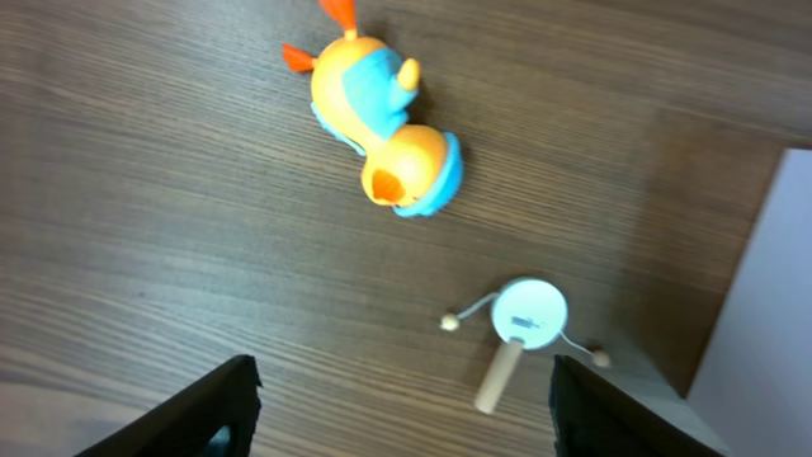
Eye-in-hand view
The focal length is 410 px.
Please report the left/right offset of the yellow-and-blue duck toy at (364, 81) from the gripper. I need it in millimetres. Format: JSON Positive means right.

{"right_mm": -20}

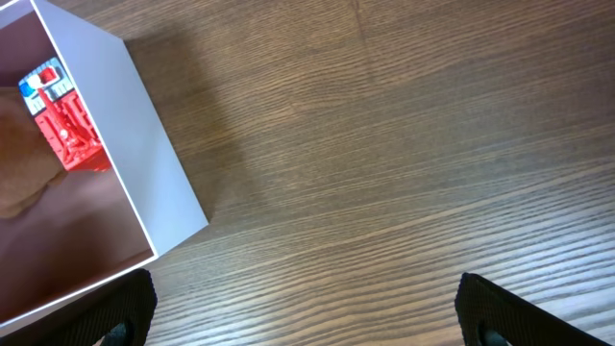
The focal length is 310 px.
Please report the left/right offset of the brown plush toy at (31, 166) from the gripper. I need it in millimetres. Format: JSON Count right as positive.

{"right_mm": -223}

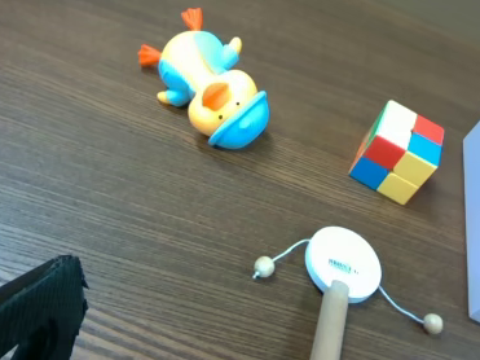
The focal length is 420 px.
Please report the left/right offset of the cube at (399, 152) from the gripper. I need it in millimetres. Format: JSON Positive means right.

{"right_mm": 81}

